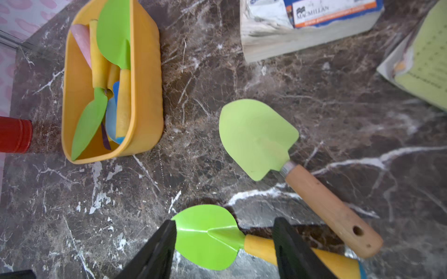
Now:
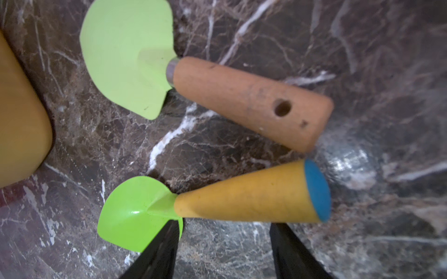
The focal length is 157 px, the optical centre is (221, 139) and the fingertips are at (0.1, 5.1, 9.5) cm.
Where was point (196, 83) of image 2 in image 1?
[306, 186]
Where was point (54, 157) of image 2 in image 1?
[145, 154]
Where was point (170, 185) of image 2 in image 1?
[238, 223]
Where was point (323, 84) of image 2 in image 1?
[371, 218]
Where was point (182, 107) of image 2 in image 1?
[274, 180]
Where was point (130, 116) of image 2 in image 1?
[231, 165]
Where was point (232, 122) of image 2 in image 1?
[313, 212]
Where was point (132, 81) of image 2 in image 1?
[250, 151]
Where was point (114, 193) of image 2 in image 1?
[193, 208]
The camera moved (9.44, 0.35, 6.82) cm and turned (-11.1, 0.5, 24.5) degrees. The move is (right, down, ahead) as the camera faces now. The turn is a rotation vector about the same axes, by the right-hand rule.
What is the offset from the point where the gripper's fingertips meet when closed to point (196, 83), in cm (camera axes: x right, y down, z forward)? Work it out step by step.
Same point in image 1: (306, 186)
Lens distortion: small
Without the rotation = (306, 186) rotated by (11.1, -0.5, -24.5) degrees = (308, 117)
Parallax in x = 308 - 196 = 112 px
Pixels from centre = 308 - 221 = 87 px
Depth = (focal length · move right - pixels from centre · move ahead) / parallax = (157 · 9.44 - 87 · 6.82) / 112 = (1482.08 - 593.34) / 112 = 888.74 / 112 = 7.9 cm
Right of the camera = (x - centre x) · depth / focal length = (196 - 221) · 7.9 / 157 = -1.3 cm
Down from the camera = (y - centre y) · depth / focal length = (83 - 139) · 7.9 / 157 = -2.8 cm
Offset = (right, down, depth) - fingertips = (-1.3, -2.8, 7.9) - (0.1, 5.1, 9.5) = (-1.4, -7.9, -1.6) cm
Is that point where the fingertips would close? no
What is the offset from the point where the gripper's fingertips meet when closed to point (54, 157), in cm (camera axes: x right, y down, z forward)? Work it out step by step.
Same point in image 1: (145, 154)
Lens distortion: small
Without the rotation = (145, 154) rotated by (11.1, -0.5, -24.5) degrees = (151, 154)
Parallax in x = 151 - 54 = 97 px
Pixels from centre = 151 - 221 = -70 px
Depth = (focal length · move right - pixels from centre · move ahead) / parallax = (157 · 9.44 - (-70) · 6.82) / 97 = (1482.08 - (-477.4)) / 97 = 1959.48 / 97 = 20.2 cm
Right of the camera ≈ -21.6 cm
Down from the camera ≈ 2.1 cm
Offset = (right, down, depth) - fingertips = (-21.6, 2.1, 20.2) - (0.1, 5.1, 9.5) = (-21.7, -3.0, 10.7) cm
Is that point where the fingertips would close? no
